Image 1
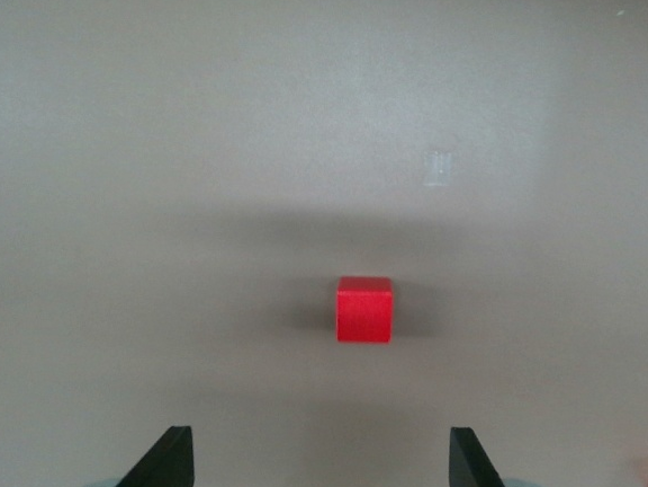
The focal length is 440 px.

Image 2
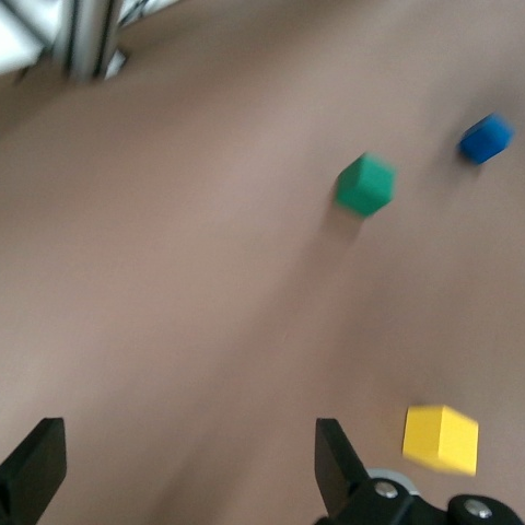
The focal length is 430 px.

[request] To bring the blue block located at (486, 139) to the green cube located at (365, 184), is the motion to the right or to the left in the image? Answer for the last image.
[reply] Left.
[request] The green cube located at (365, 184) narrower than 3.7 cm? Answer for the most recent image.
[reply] No.
